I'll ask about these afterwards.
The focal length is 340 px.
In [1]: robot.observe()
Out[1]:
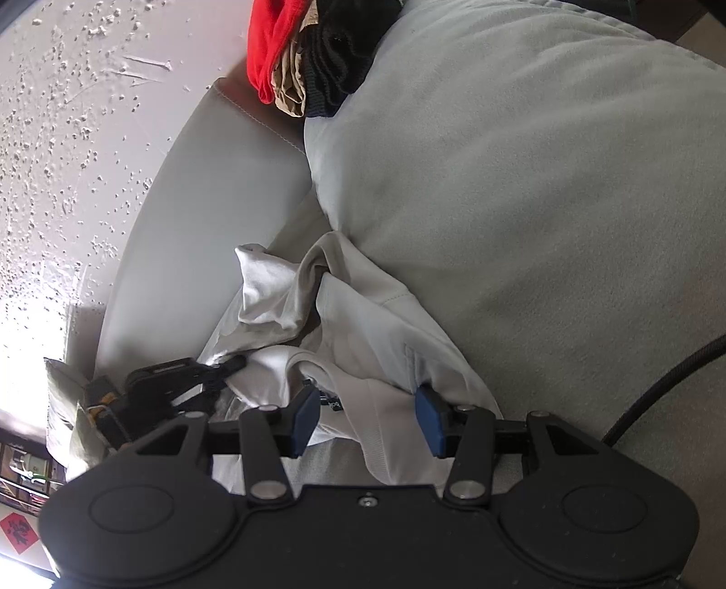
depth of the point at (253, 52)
13.5in

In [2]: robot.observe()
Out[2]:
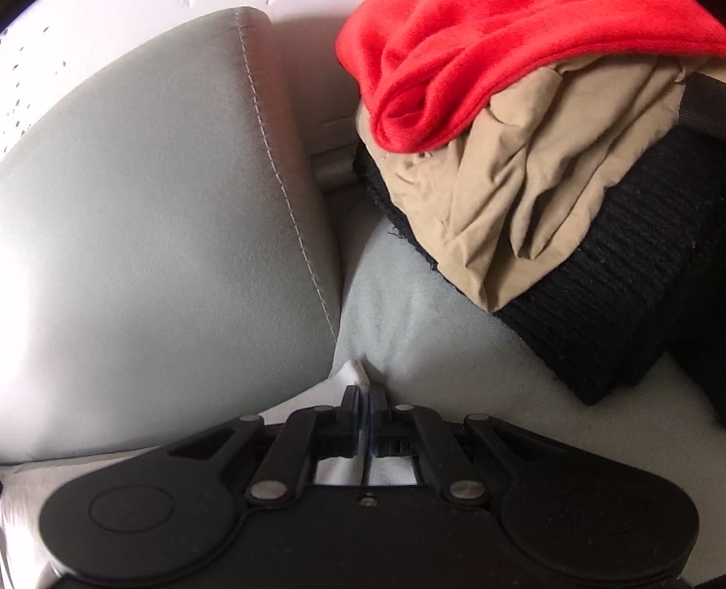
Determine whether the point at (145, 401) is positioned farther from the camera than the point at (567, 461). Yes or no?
yes

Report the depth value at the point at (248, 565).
1.4in

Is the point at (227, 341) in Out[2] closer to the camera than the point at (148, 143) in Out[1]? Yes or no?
yes

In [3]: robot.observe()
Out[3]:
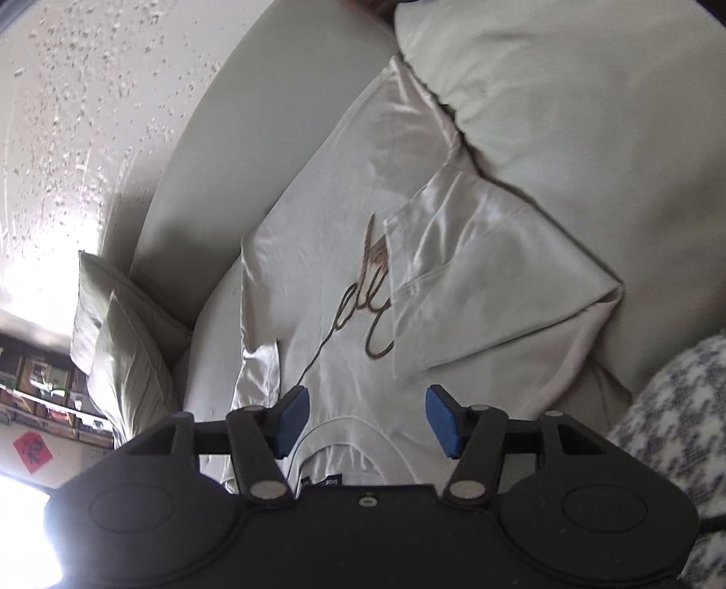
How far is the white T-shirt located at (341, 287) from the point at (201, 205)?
18.8in

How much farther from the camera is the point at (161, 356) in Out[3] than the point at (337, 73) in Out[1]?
18.2in

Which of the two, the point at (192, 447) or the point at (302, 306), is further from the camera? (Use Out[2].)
the point at (302, 306)

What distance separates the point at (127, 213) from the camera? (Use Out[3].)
29.4in

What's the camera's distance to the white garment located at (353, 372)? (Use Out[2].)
5.2in

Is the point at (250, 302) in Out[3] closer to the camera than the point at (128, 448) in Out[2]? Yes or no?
no

